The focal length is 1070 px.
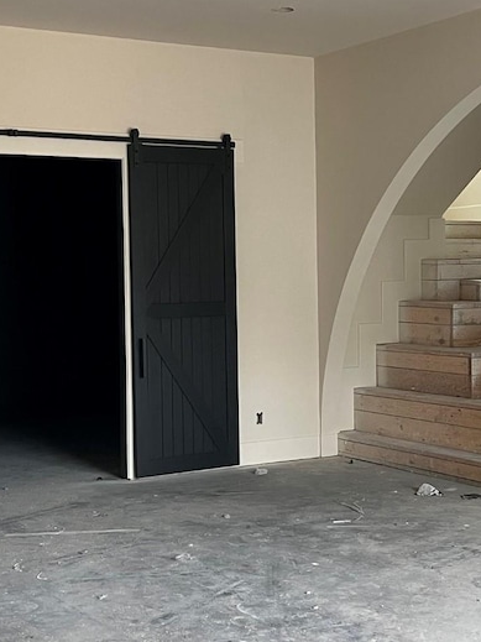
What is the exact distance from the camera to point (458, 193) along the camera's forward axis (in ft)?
26.1

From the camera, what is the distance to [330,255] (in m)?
7.67

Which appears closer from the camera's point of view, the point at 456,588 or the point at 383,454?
the point at 456,588

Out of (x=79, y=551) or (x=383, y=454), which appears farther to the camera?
(x=383, y=454)

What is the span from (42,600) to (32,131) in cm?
320

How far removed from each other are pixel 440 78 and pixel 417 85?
234 millimetres

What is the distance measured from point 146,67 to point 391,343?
8.86 feet

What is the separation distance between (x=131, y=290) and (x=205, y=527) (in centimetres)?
194

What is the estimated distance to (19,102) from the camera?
6644mm

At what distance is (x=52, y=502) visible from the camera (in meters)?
6.47

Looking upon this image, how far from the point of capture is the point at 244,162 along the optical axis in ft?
24.6

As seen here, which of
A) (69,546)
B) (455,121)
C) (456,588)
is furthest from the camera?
(455,121)

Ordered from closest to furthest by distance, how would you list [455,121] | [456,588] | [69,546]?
[456,588] → [69,546] → [455,121]

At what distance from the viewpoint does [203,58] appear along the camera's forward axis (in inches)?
287

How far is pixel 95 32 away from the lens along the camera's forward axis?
6.79m

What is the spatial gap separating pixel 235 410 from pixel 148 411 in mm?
661

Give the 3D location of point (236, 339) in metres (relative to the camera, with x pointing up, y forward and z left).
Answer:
(-0.13, 7.50, 0.03)

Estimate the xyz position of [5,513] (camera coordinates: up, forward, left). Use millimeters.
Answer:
(-1101, 6186, 1342)

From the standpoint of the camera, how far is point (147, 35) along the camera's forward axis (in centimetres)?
689

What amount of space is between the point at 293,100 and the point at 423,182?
110cm

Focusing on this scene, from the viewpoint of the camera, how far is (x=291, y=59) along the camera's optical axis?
25.1 feet

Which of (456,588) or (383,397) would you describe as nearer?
(456,588)

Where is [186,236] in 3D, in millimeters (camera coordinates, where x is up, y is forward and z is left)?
(571, 7263, 369)
